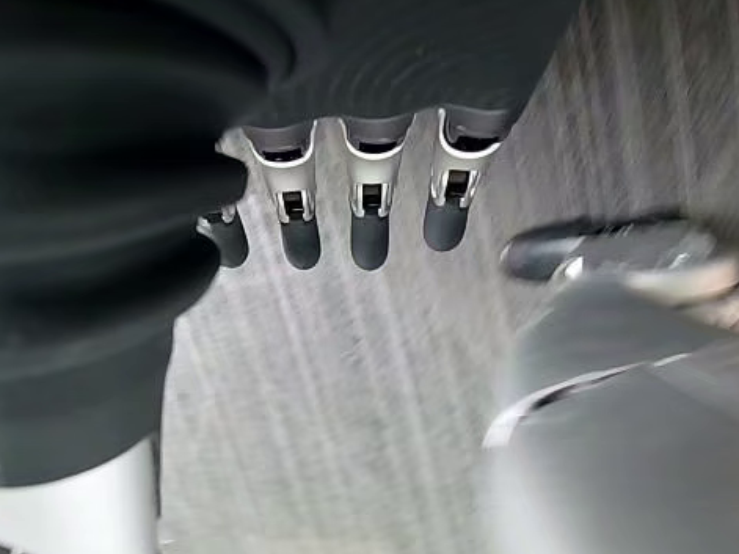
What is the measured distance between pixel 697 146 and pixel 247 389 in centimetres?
68.1

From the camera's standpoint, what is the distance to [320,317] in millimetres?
728

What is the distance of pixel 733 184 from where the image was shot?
1.772ft

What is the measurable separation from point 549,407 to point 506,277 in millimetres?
458

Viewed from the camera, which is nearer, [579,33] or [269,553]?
[579,33]

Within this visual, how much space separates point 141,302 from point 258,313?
722mm

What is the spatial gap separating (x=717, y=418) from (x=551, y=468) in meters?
0.051

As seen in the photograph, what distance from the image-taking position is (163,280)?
0.202 ft

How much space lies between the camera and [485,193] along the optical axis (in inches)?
24.31

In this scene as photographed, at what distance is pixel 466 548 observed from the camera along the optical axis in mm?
731

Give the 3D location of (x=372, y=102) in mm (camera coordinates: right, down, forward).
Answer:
(0, -32, 96)

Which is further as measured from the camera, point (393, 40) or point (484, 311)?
point (484, 311)

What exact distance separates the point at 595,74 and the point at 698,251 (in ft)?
0.712

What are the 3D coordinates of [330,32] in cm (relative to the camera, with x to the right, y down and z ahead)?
(-0.6, -3.4, 7.3)

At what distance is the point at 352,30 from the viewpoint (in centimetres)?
7.4

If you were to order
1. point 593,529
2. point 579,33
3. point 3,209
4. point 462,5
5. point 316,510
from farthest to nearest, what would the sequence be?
point 316,510, point 579,33, point 593,529, point 462,5, point 3,209

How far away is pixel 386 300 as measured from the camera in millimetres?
687

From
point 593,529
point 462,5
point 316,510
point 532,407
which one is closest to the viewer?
point 462,5

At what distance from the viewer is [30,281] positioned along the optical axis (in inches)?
1.94

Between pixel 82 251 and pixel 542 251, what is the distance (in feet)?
1.983

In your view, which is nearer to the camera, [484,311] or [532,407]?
[532,407]

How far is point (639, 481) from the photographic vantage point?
5.57 inches

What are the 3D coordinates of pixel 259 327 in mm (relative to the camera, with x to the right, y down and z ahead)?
(-173, 80, 767)
